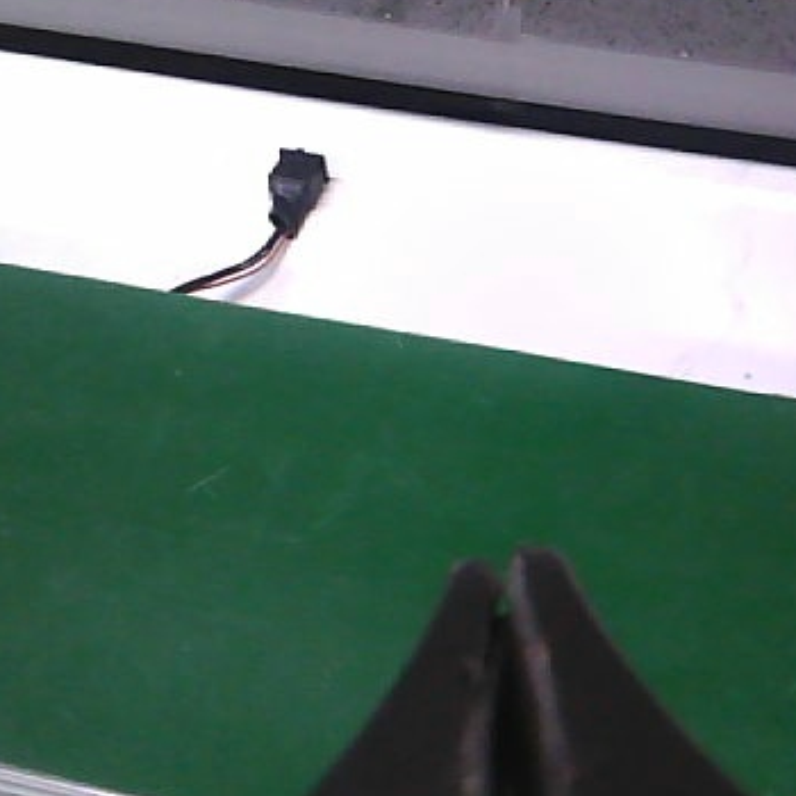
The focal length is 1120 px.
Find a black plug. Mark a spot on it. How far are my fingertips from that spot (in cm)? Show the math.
Where the fingertips would meet: at (524, 647), depth ≈ 11.7 cm
Black plug: at (299, 178), depth ≈ 47.1 cm
Forward = object depth − fingertip depth = 47.1 − 11.7 = 35.4 cm
Right of the fingertips ≈ -8.6 cm
Down from the fingertips ≈ -10.0 cm
Total distance = √(forward² + right² + down²) = √(35.4² + (-8.6)² + (-10.0)²) = 37.8 cm
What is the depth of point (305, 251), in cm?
46.3
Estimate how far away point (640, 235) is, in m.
0.465
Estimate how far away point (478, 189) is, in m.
0.483
